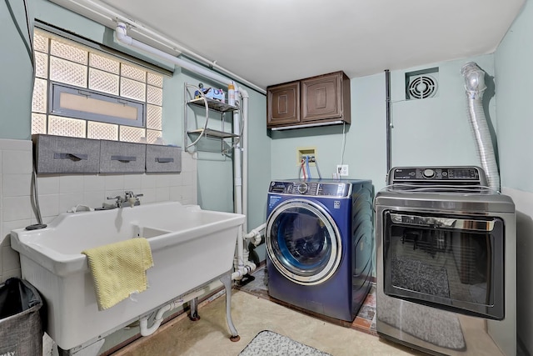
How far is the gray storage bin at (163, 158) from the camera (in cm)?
189.8
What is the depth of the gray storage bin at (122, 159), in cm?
164.6
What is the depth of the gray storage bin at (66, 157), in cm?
138.6
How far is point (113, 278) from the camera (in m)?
1.018
